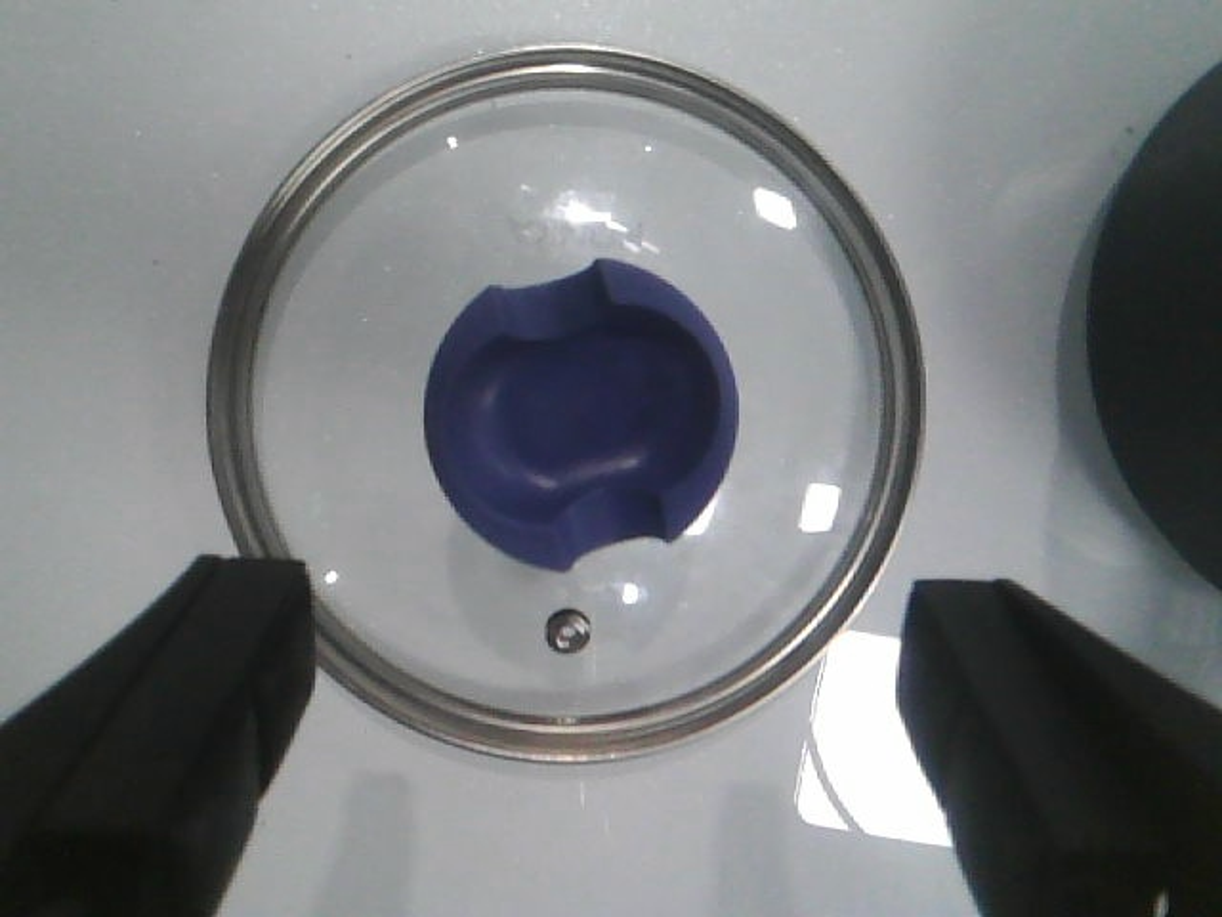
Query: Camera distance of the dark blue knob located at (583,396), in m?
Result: 0.191 metres
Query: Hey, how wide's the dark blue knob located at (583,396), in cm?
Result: 6.1 centimetres
